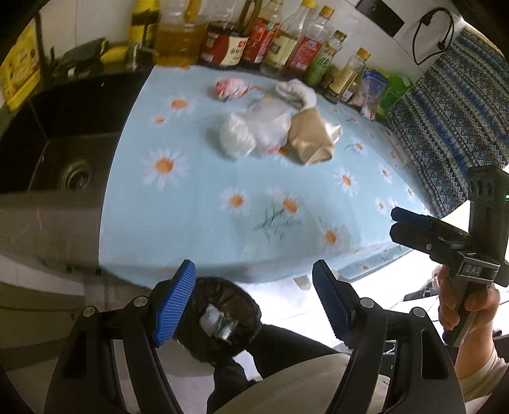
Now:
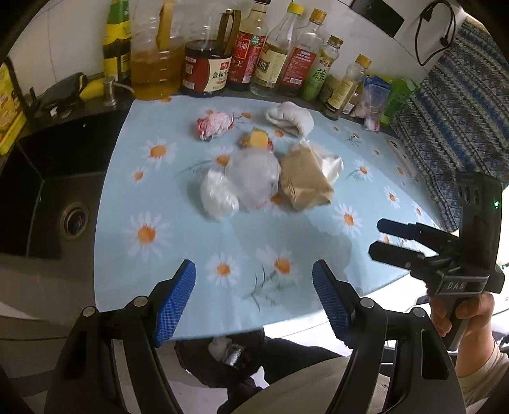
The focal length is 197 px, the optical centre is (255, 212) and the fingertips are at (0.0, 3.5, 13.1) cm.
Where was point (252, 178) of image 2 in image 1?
[266, 125]
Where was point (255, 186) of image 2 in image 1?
[268, 131]
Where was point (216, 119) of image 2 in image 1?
[235, 82]
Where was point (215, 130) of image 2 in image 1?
[232, 91]
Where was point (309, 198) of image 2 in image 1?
[314, 150]
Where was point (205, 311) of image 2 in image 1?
[217, 237]
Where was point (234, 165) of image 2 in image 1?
[253, 111]
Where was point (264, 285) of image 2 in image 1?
[273, 220]
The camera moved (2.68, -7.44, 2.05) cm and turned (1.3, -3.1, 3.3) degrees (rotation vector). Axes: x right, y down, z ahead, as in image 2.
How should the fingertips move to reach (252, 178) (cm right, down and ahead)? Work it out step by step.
In image 1: (266, 125)
Lens distortion: too large to triangulate
Depth by eye ≈ 24.2 cm
Right of the camera = (x − centre x) × depth ÷ focal length = (252 − 255) × 24.2 ÷ 197 = -0.4 cm
Down from the camera = (y − centre y) × depth ÷ focal length = (178 − 212) × 24.2 ÷ 197 = -4.2 cm
From the fingertips = (right, down, depth) − fingertips = (-0.4, -4.2, 24.2) − (0.0, 3.5, 13.1) = (-0.4, -7.7, 11.1) cm
Between the fingers? no
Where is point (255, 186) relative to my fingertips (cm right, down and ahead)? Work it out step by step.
In image 1: (268, 131)
Lens distortion: too large to triangulate
Depth by eye ≈ 24.3 cm
Right of the camera = (x − centre x) × depth ÷ focal length = (255 − 255) × 24.3 ÷ 197 = 0.0 cm
Down from the camera = (y − centre y) × depth ÷ focal length = (186 − 212) × 24.3 ÷ 197 = -3.2 cm
From the fingertips = (right, down, depth) − fingertips = (0.0, -3.2, 24.3) − (0.0, 3.5, 13.1) = (0.0, -6.7, 11.2) cm
Between the fingers? no
